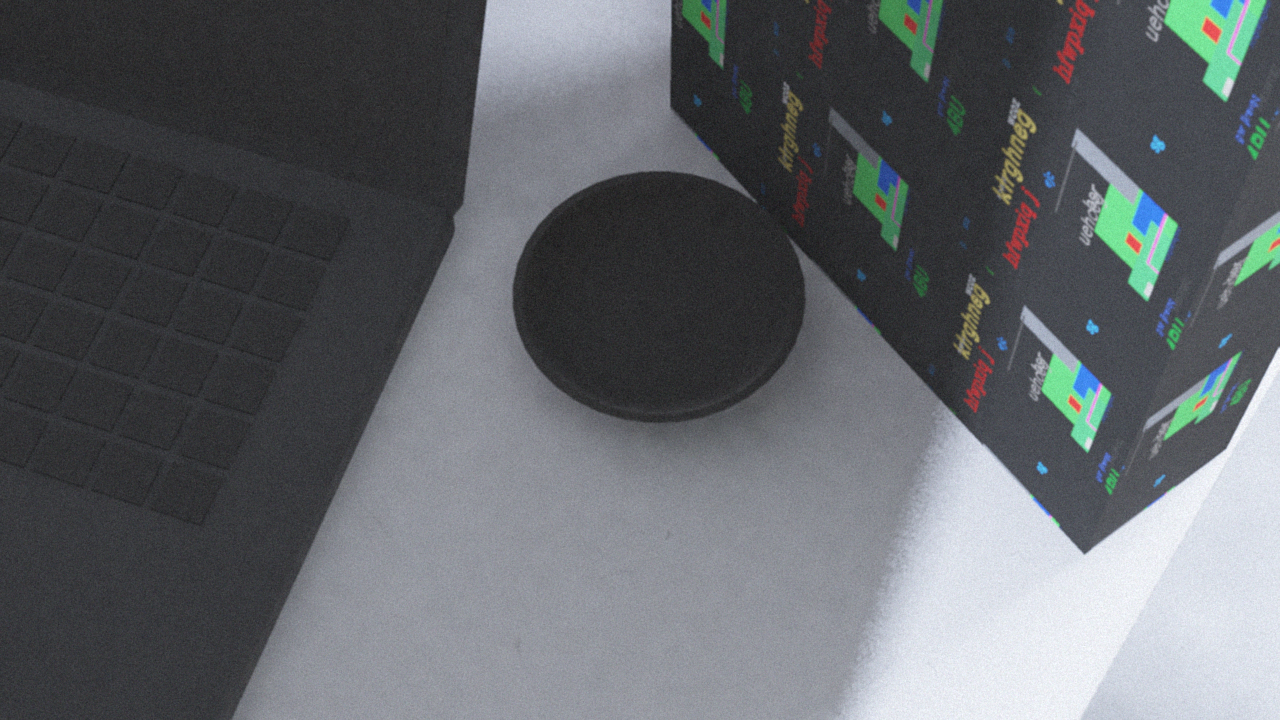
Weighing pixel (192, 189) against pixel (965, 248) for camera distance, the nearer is pixel (965, 248).
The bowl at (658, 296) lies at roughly 669mm from the camera.
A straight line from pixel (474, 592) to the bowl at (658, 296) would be 111mm long.
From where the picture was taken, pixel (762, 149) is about 663mm away.
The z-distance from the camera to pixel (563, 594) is 625mm.
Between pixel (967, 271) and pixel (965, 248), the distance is 9mm.
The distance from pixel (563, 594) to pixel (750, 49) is 168mm.
